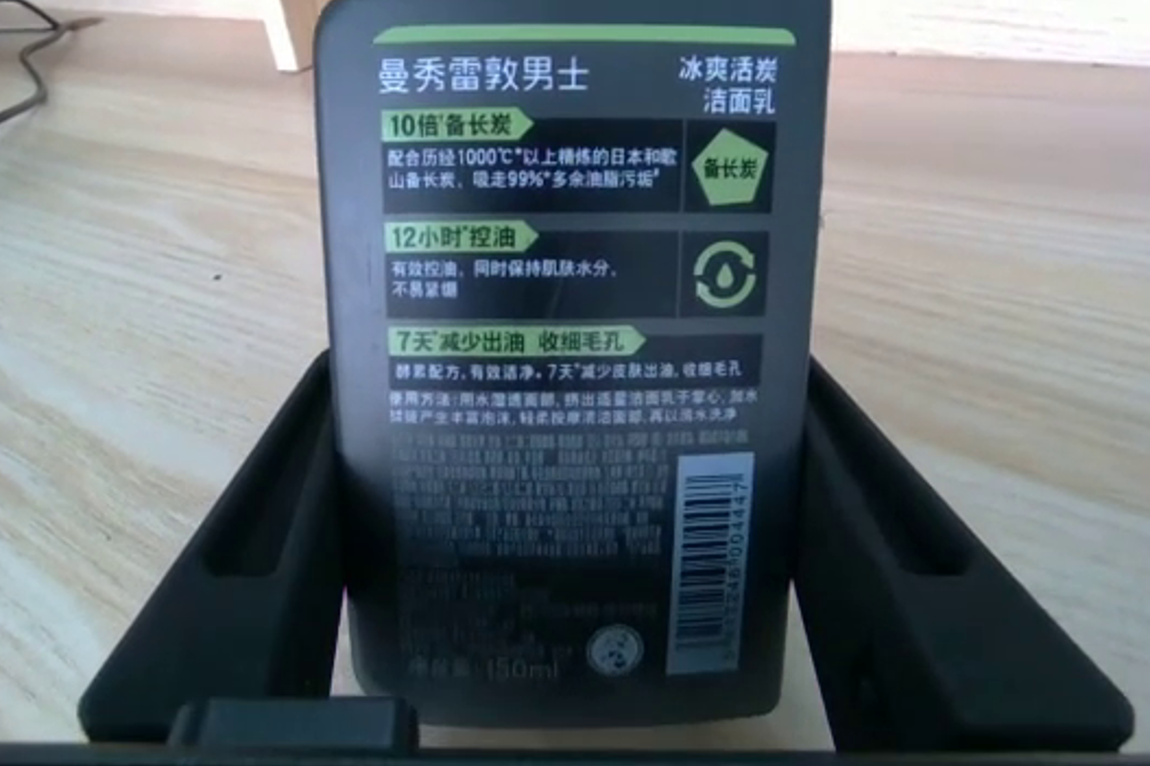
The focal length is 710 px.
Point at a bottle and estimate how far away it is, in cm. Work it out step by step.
Position in the image: (572, 140)
Edges: (332, 362), (806, 362)
Size in the image = 806 - 332 = 474 px
True size: about 6.1 cm
Depth = focal length * true size / size in the image = 710 * 6.1 / 474 = 9.1 cm
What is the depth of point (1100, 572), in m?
0.138
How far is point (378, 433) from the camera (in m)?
0.091
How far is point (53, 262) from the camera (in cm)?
27.5
